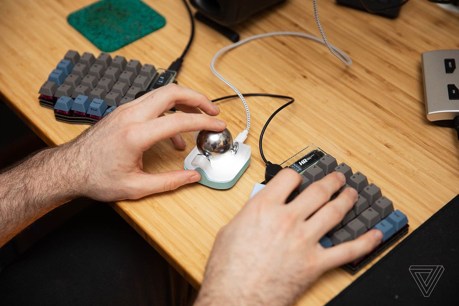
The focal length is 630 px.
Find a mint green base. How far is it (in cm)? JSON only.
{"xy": [220, 184], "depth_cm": 63.3}
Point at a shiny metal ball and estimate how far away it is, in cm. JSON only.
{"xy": [214, 143], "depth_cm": 62.8}
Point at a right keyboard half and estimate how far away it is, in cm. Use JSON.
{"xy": [359, 213], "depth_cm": 59.5}
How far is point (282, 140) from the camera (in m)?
0.688
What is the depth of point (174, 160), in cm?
66.9
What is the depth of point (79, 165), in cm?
64.2
